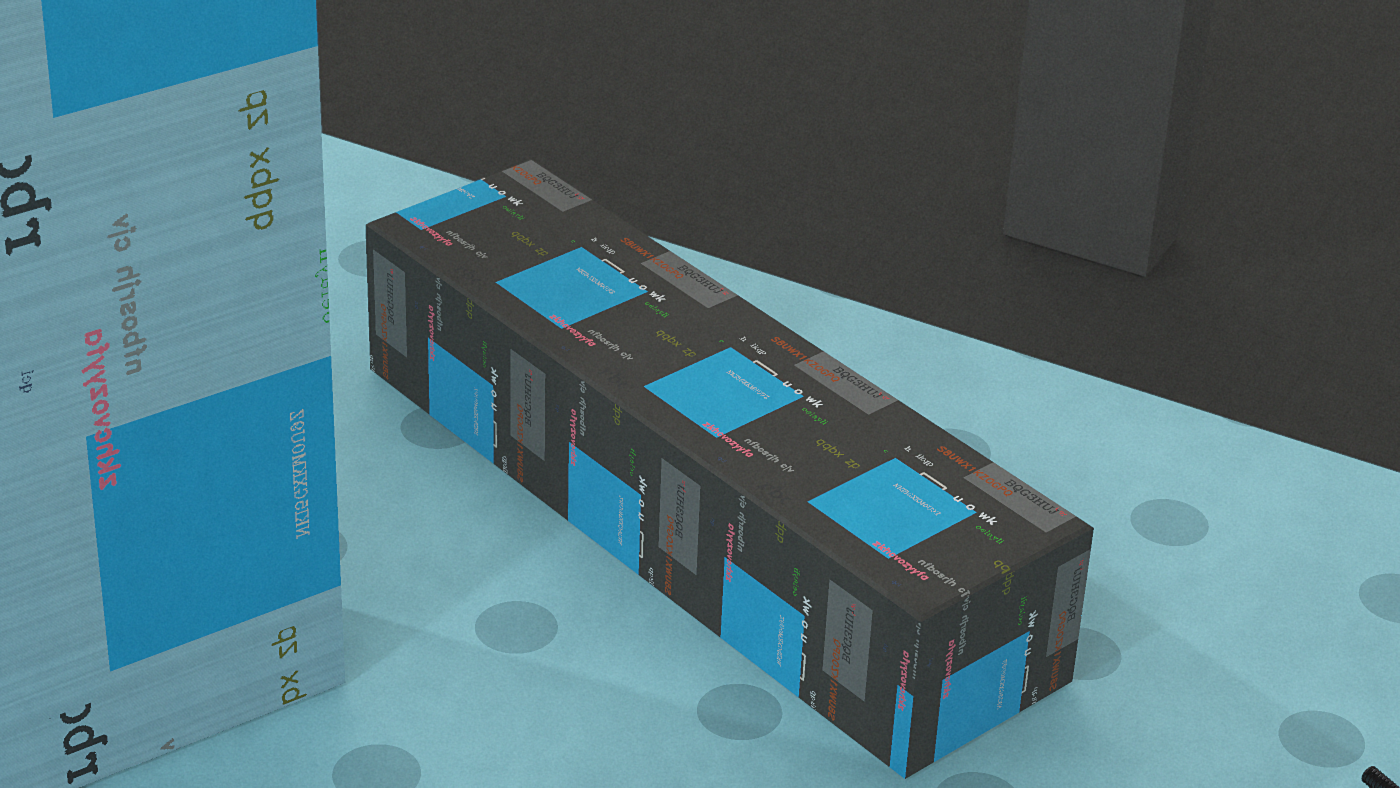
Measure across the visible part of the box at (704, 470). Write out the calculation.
Real span ≈ 6.1 cm
Opposite edges: (630, 568), (805, 339)
Span in the image = √((805 - 630)² + (568 - 339)²) = 288 px
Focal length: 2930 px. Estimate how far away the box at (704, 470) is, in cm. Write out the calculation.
Distance from the camera = focal length × real span / span in the image = 2930 × 6.1 / 288 = 62.1 cm
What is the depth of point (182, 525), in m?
0.538
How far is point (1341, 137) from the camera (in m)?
2.577
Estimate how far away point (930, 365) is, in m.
0.685
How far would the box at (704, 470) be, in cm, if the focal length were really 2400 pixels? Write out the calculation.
Distance from the camera = focal length × real span / span in the image = 2400 × 6.1 / 288 = 50.8 cm
